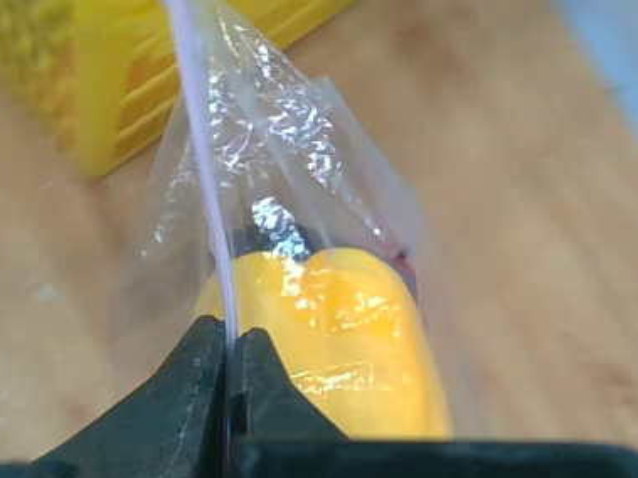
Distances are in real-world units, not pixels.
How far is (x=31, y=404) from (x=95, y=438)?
1.141ft

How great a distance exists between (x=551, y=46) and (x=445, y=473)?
2.162 feet

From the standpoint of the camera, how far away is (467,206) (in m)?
0.55

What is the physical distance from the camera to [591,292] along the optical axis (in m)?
0.56

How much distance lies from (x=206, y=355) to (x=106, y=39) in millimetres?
197

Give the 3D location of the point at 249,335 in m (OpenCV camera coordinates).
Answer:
(-0.013, 0.018, 0.134)

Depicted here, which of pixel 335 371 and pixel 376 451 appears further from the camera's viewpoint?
pixel 335 371

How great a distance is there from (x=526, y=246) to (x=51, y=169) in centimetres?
34.4

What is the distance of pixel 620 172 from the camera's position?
612 mm

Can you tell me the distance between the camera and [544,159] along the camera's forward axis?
590mm

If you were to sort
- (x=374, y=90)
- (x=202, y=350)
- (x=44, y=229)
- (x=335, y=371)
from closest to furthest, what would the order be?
(x=202, y=350) → (x=335, y=371) → (x=44, y=229) → (x=374, y=90)

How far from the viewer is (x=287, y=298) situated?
0.18 metres

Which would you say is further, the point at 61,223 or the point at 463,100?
the point at 463,100

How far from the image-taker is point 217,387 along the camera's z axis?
0.11 metres

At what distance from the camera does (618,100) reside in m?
0.64

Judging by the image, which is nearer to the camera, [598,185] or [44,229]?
[44,229]

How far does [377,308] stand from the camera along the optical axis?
0.604 feet

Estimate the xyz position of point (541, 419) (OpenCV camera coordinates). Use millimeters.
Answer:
(151, 124, 504)

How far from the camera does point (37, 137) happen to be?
455mm

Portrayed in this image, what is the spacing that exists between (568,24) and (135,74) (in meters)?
0.46

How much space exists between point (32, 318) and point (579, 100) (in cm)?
47.1

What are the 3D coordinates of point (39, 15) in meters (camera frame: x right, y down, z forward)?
(-0.121, -0.097, 0.305)

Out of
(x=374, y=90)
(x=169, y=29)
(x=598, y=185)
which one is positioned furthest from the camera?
(x=598, y=185)
